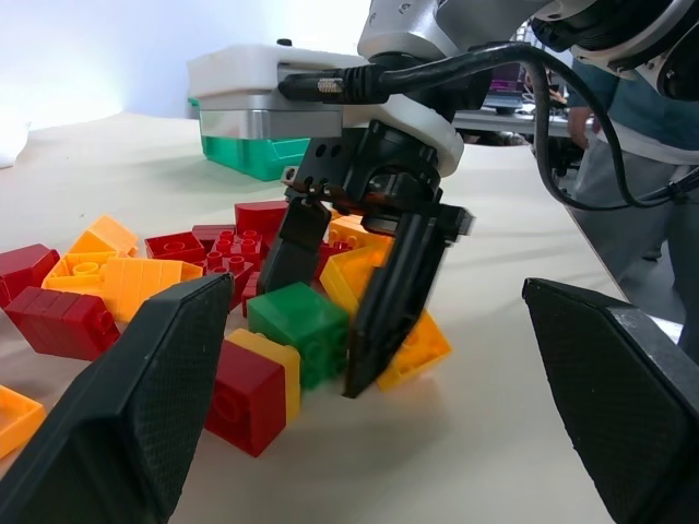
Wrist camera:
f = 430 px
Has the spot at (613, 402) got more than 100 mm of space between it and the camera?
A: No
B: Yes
A
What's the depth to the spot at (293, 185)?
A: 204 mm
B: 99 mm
A
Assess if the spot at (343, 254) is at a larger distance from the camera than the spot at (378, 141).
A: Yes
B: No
A
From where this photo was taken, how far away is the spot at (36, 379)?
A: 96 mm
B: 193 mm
B
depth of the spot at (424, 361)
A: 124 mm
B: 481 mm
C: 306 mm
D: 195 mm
D
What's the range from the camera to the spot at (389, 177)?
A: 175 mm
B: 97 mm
A
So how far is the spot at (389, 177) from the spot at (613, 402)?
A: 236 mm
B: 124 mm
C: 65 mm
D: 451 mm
B
